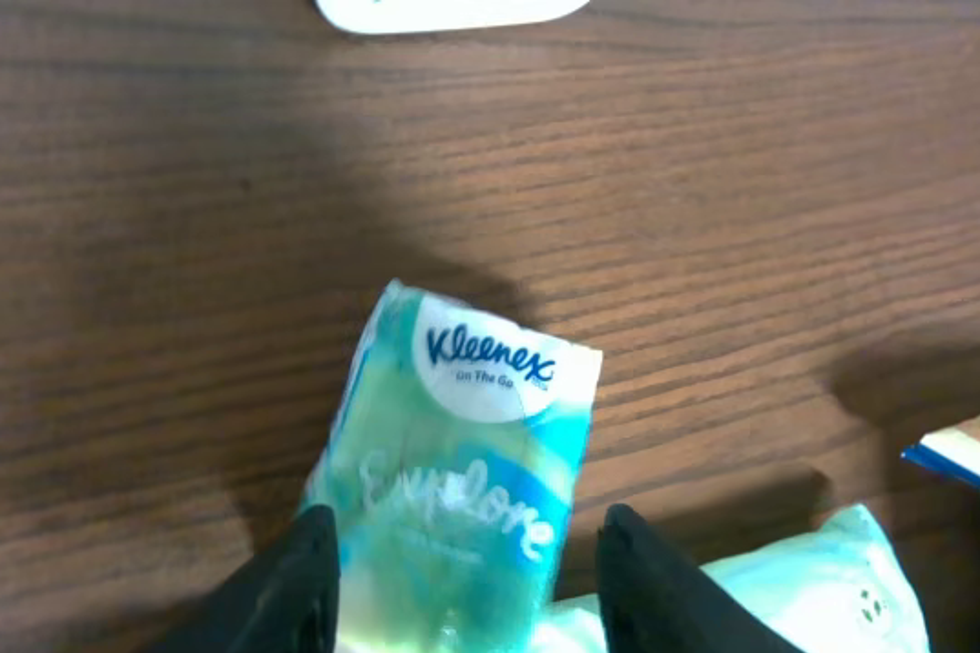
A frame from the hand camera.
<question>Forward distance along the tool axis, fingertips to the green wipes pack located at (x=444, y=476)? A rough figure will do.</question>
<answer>2 centimetres</answer>
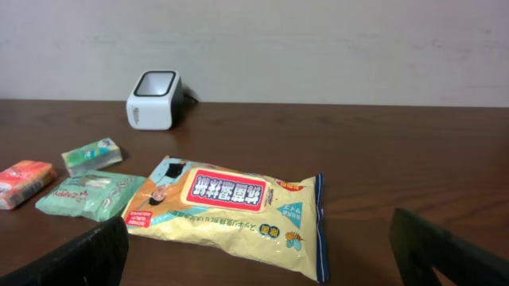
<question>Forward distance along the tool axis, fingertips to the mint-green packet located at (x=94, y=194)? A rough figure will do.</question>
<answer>18 centimetres</answer>
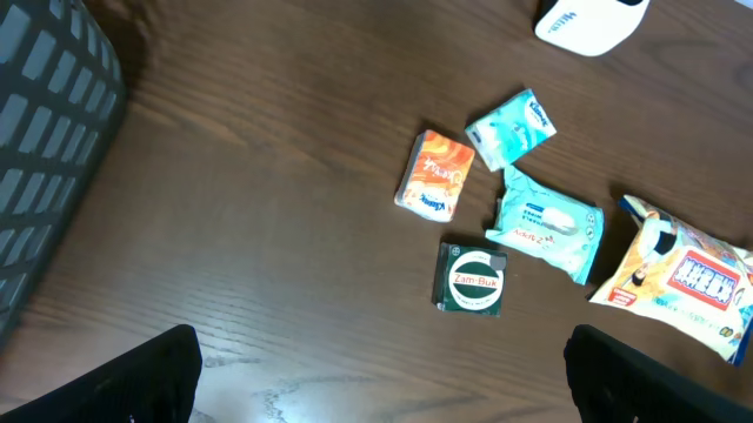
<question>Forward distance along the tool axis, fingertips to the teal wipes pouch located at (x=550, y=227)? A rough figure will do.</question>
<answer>26 centimetres</answer>
